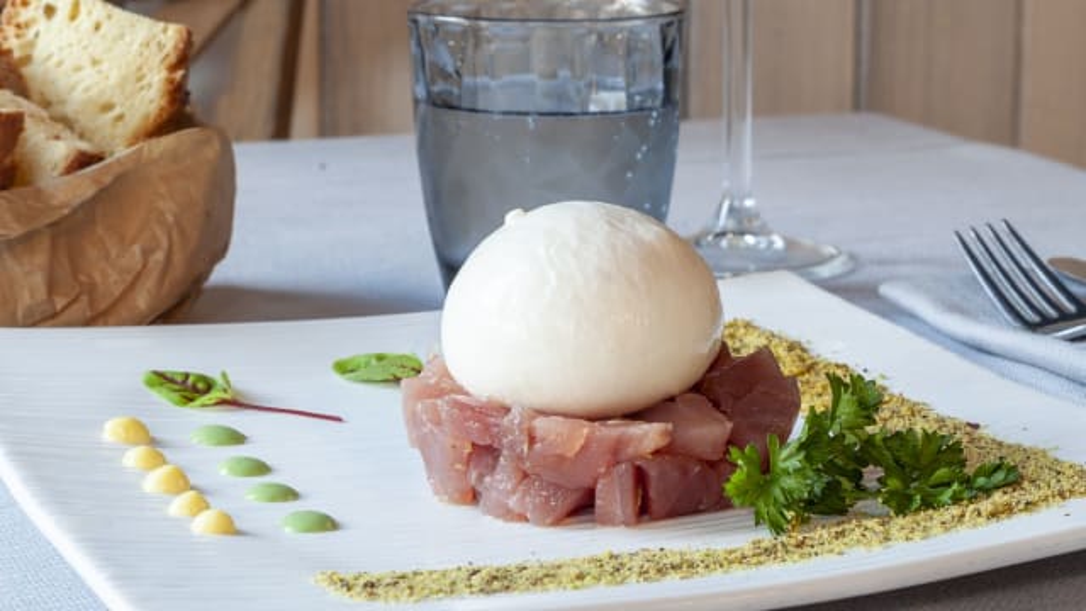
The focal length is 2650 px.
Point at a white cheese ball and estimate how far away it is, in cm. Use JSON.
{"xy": [581, 311], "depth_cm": 64.5}
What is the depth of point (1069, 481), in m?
0.624
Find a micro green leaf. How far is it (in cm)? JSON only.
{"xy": [209, 392], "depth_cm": 71.2}
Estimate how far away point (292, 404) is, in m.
0.712
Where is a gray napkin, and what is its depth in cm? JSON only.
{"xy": [993, 335], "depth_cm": 77.1}
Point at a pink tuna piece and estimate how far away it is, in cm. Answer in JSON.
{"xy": [581, 445], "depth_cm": 62.1}
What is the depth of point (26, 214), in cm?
74.5
